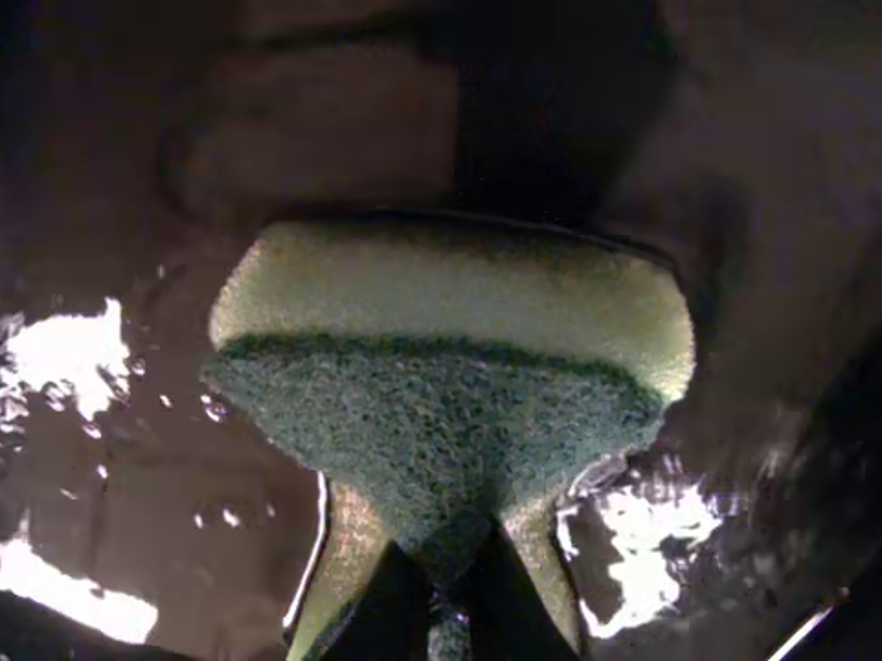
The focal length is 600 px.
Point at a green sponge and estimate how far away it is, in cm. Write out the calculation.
Position in the image: (451, 358)
Edges: (443, 225), (459, 575)
Span in pixels = sqrt((459 - 443)**2 + (575 - 225)**2) = 350 px
Physical span ~ 4.5 cm
Depth = focal length * physical span / span in pixels = 600 * 4.5 / 350 = 7.7 cm
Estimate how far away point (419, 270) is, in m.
0.078
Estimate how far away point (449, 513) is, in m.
0.086
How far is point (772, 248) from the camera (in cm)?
8.4
